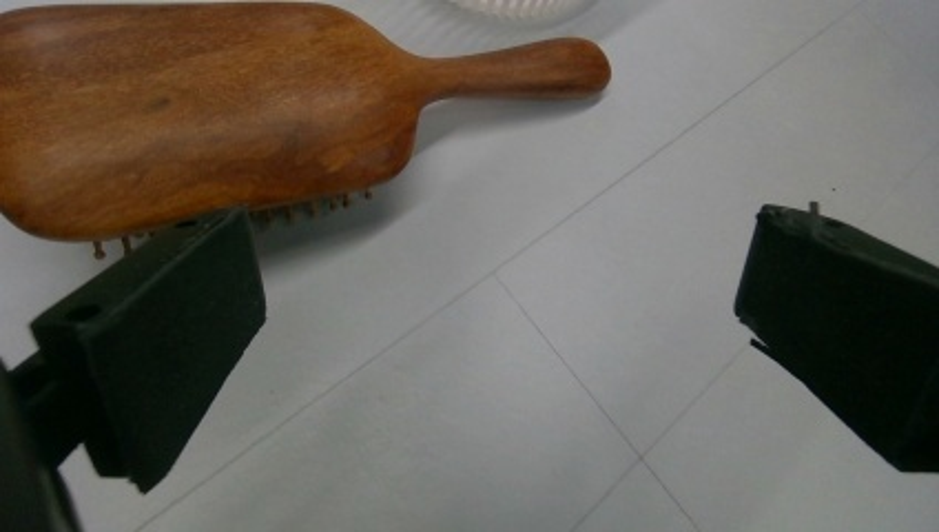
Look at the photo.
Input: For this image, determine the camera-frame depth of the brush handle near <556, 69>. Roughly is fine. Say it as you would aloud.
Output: Twenty-one centimetres.
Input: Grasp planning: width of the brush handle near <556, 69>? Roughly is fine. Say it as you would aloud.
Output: Two centimetres.
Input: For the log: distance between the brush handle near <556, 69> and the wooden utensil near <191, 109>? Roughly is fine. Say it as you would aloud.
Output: Fifteen centimetres.
